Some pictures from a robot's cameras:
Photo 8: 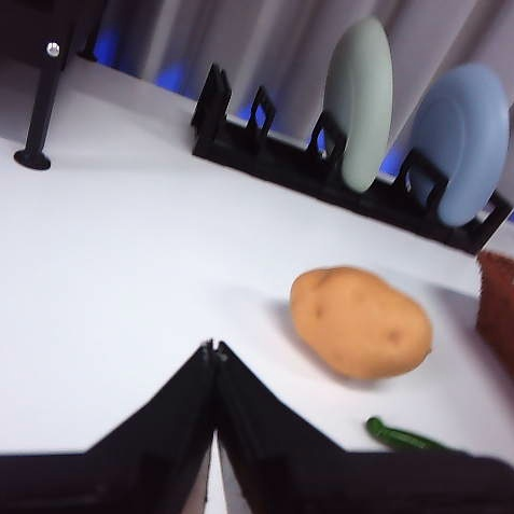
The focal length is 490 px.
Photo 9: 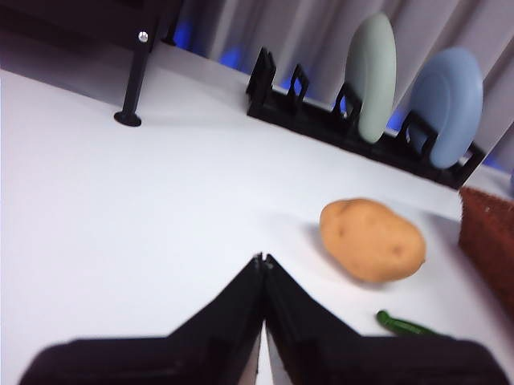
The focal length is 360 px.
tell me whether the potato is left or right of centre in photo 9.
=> Right.
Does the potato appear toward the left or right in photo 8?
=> Right.
